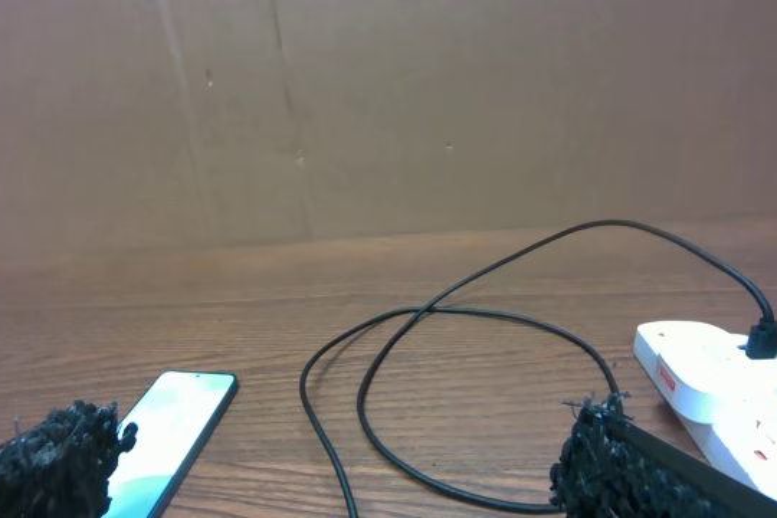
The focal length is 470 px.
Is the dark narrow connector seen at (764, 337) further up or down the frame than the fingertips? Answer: The dark narrow connector seen at (764, 337) is further up in the frame.
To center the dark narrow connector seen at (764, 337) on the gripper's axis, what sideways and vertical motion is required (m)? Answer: Move 0.235 metres right and 0.079 metres down.
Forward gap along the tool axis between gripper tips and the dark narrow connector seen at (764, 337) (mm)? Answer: Roughly 149 millimetres.
